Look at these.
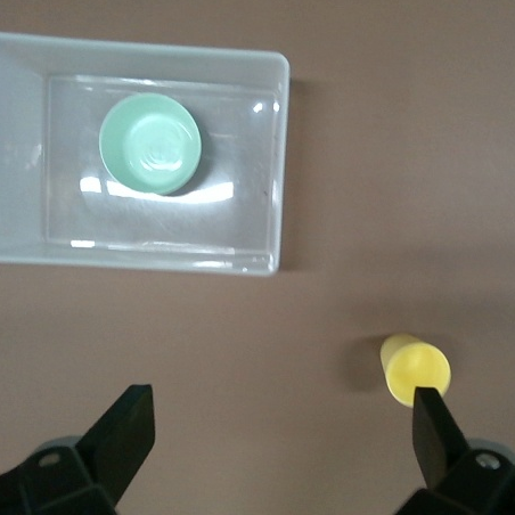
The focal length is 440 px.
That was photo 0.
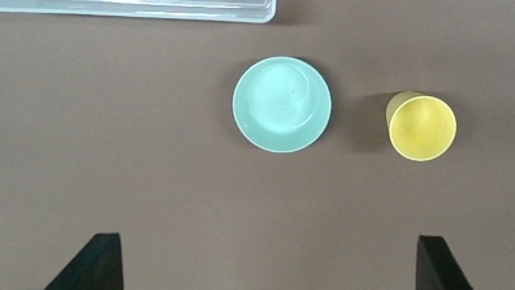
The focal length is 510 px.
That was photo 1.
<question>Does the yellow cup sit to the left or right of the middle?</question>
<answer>right</answer>
